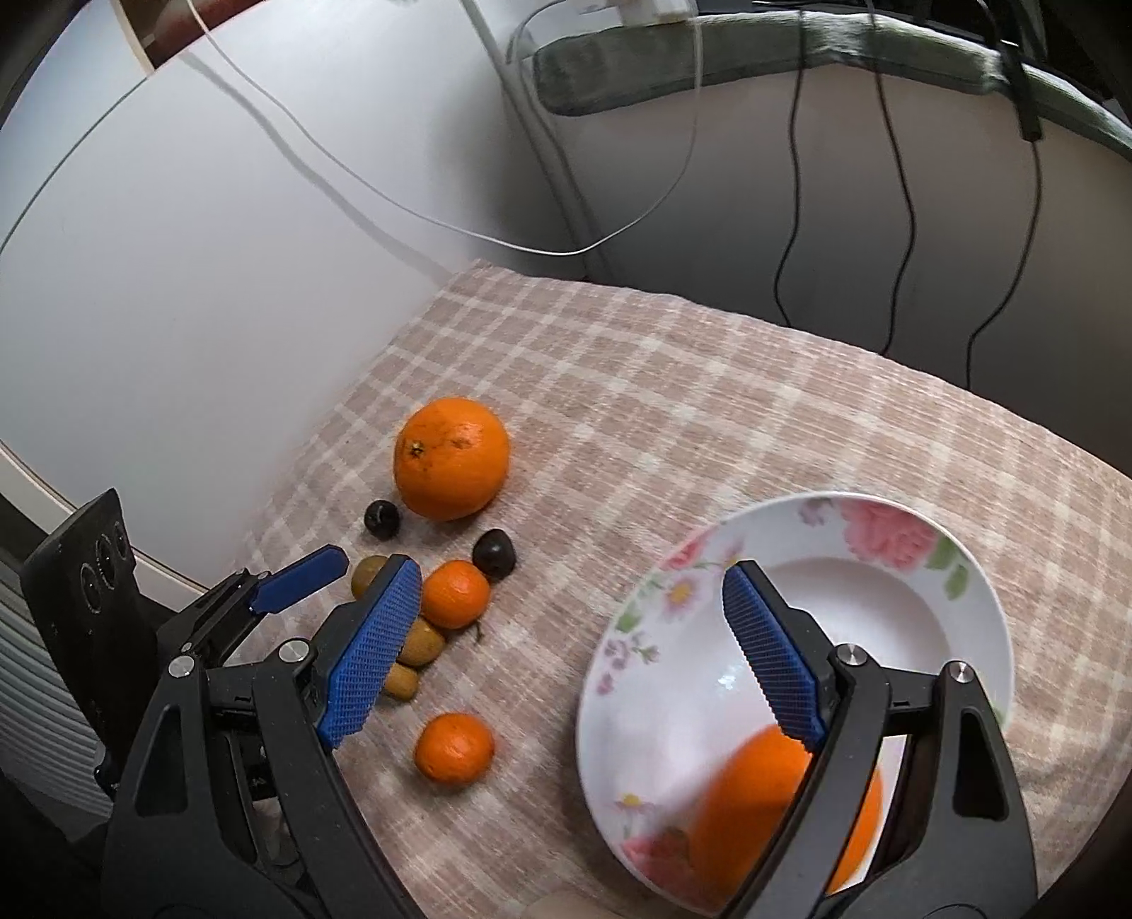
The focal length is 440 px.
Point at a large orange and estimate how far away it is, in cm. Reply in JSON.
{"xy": [453, 448], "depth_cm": 22.6}
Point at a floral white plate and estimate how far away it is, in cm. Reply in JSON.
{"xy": [670, 693], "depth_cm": 15.3}
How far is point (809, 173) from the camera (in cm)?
25.6
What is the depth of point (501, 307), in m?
0.373
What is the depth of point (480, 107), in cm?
35.8
